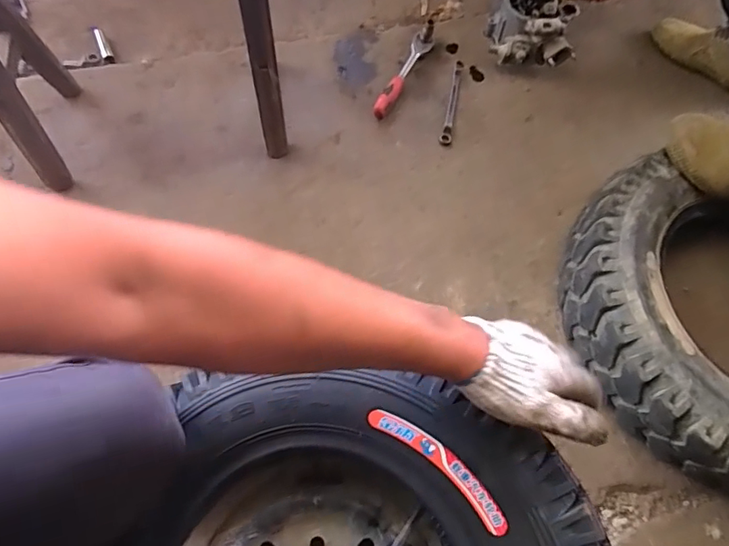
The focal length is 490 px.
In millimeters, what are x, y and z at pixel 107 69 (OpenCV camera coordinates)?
(-483, -381, 927)

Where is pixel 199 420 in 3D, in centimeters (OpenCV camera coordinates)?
(-16.8, 15.0, 48.9)

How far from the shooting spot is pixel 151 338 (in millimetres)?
277

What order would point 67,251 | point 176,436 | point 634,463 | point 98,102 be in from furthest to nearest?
point 98,102, point 634,463, point 176,436, point 67,251

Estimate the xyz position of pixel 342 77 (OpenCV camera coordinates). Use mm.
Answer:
(-42, -374, 952)

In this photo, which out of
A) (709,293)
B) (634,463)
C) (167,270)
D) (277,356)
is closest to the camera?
(167,270)

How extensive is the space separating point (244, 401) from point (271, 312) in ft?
0.721

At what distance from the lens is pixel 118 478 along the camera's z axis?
39.5 centimetres

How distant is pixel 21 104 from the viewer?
0.702m

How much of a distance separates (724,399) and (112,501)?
25.69 inches

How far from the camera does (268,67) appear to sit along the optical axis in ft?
2.382

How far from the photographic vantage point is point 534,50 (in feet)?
3.101

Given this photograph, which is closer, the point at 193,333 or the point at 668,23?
the point at 193,333

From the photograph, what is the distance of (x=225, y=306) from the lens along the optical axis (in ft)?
0.967

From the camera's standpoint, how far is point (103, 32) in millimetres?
1017

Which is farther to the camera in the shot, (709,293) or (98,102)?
(98,102)

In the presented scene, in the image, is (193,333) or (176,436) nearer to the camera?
(193,333)

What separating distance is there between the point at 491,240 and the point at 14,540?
70.7cm

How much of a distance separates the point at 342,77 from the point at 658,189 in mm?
583

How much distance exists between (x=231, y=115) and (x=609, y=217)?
65.9 cm

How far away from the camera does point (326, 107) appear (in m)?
0.920

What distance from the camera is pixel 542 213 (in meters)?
0.838

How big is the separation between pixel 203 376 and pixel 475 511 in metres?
0.301
